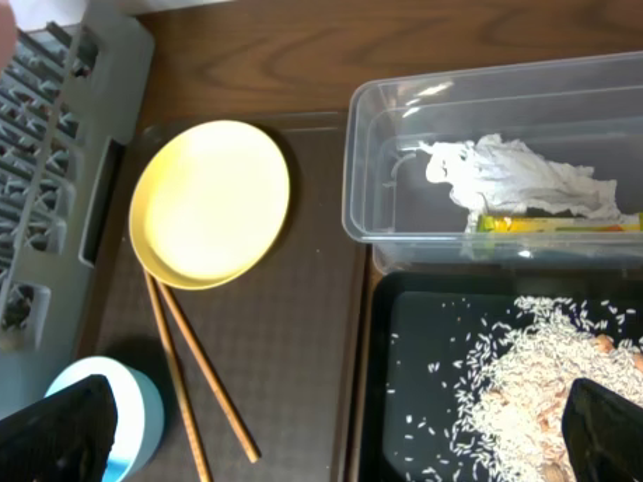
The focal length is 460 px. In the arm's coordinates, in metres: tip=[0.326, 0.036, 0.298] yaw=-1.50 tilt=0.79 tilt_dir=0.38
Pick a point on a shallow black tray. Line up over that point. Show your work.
Shallow black tray: pixel (423, 313)
Going straight down, the gripper lands at: (441, 403)
Gap right in the picture ≈ -0.010 m
Gap up in the picture ≈ 0.074 m
Picture right, in the arm's axes = (cos(yaw), sin(yaw)) = (cos(-1.50), sin(-1.50)) = (0.071, -0.997)
Picture up, in the arm's axes = (-sin(yaw), cos(yaw)) = (0.997, 0.071)
Move = gap right × picture right + gap up × picture up = -0.010 × (0.071, -0.997) + 0.074 × (0.997, 0.071) = (0.073, 0.015) m
Goal = tip + move = (0.326, 0.036) + (0.073, 0.015) = (0.399, 0.051) m
Distance to move = √(0.073² + 0.015²) = 0.075 m
Lined up before the move (within 0.02 m)? 0.075 ≥ 0.02, so no
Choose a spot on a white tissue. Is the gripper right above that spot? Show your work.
White tissue: pixel (503, 180)
Going straight down, the gripper lands at: (441, 403)
Gap right in the picture ≈ 0.065 m
Gap up in the picture ≈ 0.180 m
Picture right, in the arm's axes = (cos(yaw), sin(yaw)) = (cos(-1.50), sin(-1.50)) = (0.071, -0.997)
Picture up, in the arm's axes = (-sin(yaw), cos(yaw)) = (0.997, 0.071)
Move = gap right × picture right + gap up × picture up = 0.065 × (0.071, -0.997) + 0.180 × (0.997, 0.071) = (0.184, -0.052) m
Goal = tip + move = (0.326, 0.036) + (0.184, -0.052) = (0.510, -0.016) m
Distance to move = √(0.184² + (-0.052)²) = 0.191 m
Lined up (within 0.02 m)? 0.191 ≥ 0.02, so no
